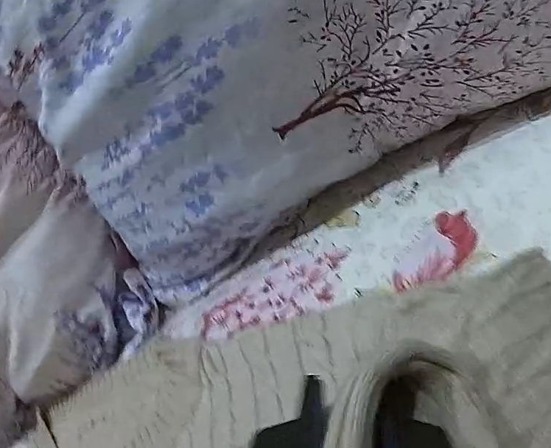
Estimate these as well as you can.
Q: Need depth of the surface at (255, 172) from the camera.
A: Approximately 23.3 cm.
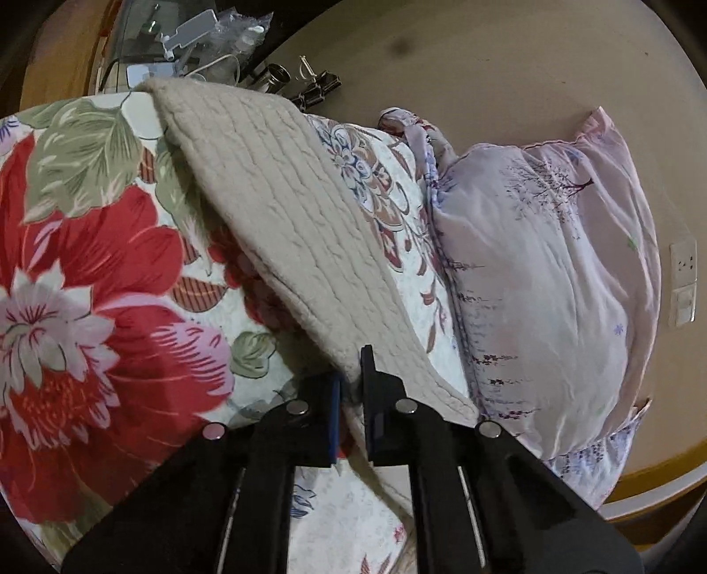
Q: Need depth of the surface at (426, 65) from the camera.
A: Approximately 32.6 cm.
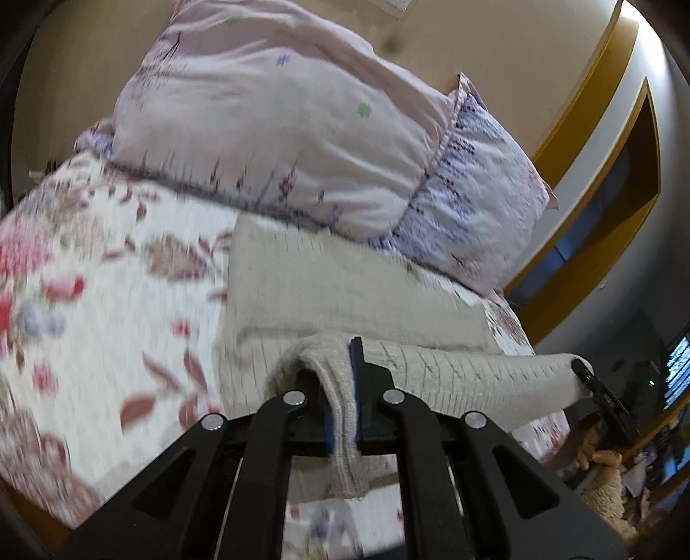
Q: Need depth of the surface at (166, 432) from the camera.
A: Approximately 13.3 cm.
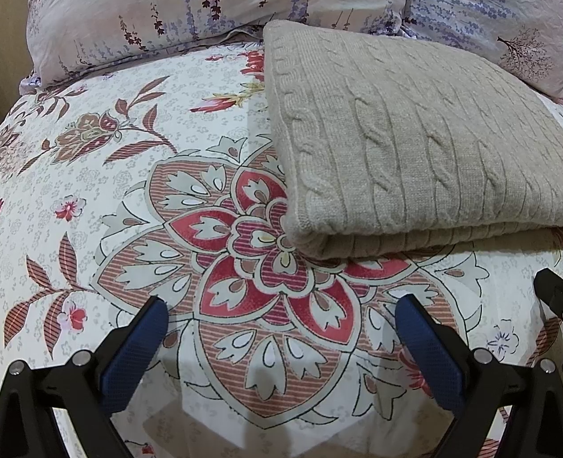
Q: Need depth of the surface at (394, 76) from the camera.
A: Approximately 12.7 cm.
